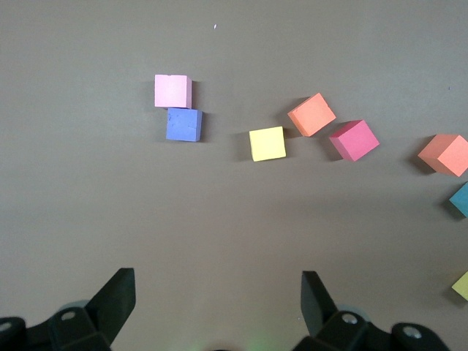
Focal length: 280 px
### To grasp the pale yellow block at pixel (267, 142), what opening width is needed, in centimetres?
6

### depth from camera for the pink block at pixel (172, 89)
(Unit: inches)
21

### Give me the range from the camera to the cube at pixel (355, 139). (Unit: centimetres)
55

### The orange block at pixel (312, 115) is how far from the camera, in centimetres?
54

